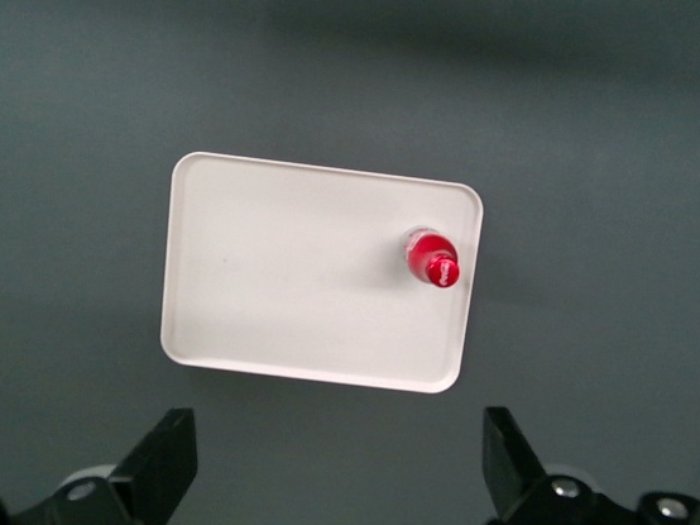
camera to the tray located at (x=296, y=273) distance pls
Measure in mm. No need to be exact.
Answer:
The camera is 608 millimetres from the tray located at (x=296, y=273).
What's the depth of the spot at (x=456, y=158) in this frame (mm)? No need to be exact.
Answer:
That's 586 millimetres.
At what distance from the camera does the spot at (x=502, y=42) appear (mm)? No need to be exact.
Answer:
566 millimetres from the camera.
